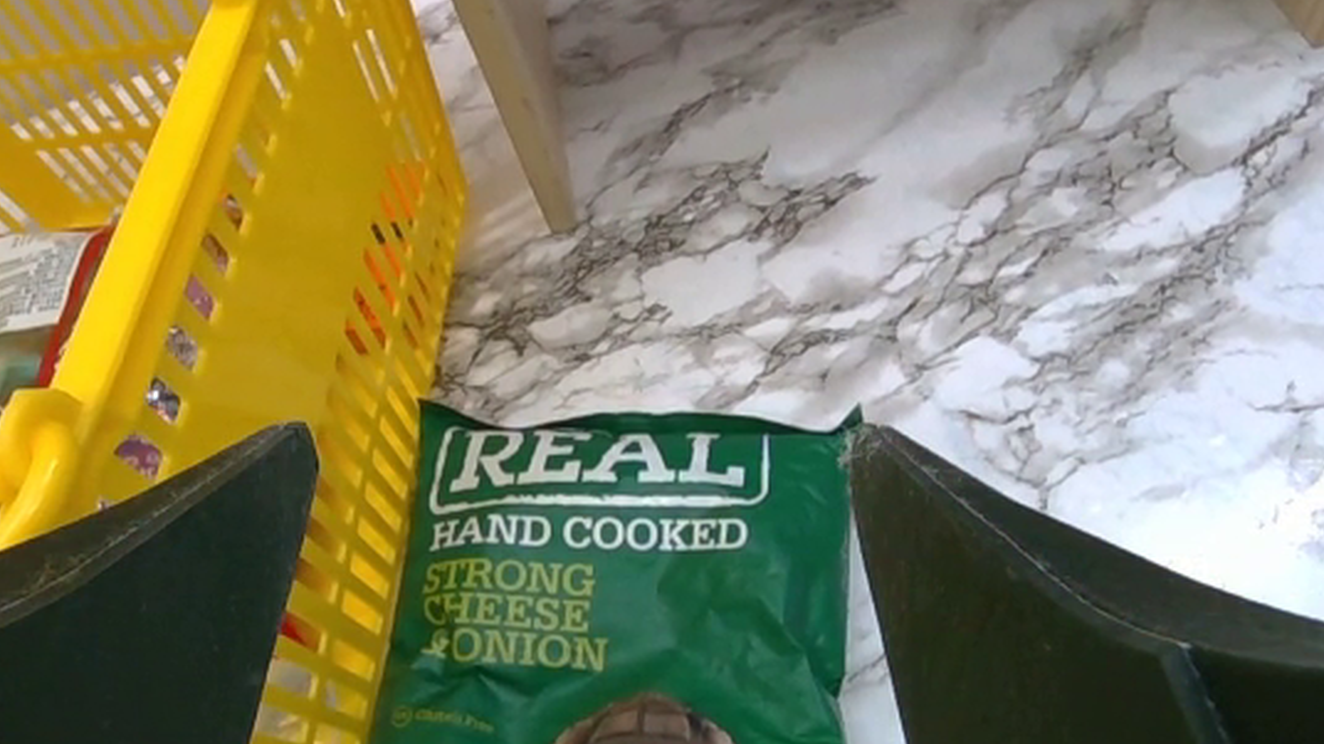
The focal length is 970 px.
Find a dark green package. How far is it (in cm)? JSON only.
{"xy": [608, 730], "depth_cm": 32.4}
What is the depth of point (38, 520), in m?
0.178
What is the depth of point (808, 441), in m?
0.376
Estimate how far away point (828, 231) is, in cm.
46.8
